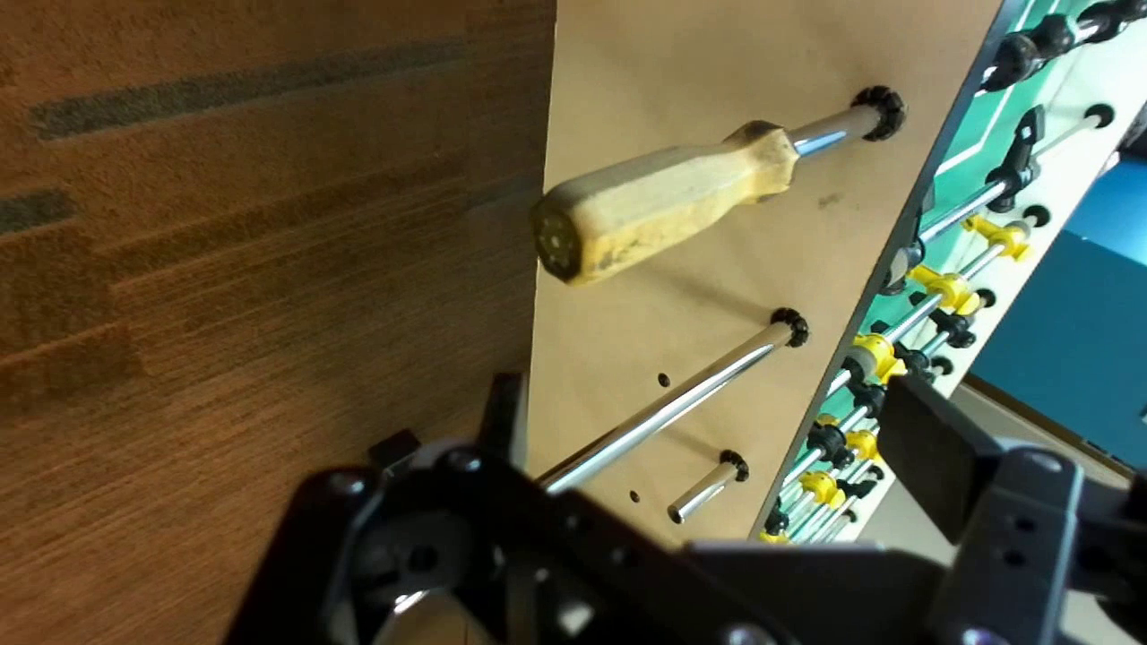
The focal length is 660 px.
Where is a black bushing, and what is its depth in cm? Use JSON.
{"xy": [878, 97], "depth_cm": 34.6}
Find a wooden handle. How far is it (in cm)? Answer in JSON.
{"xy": [634, 207], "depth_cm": 22.2}
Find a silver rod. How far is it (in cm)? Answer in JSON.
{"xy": [583, 464], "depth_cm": 35.4}
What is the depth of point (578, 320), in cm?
62.5
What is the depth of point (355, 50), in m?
1.007
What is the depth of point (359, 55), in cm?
101.5
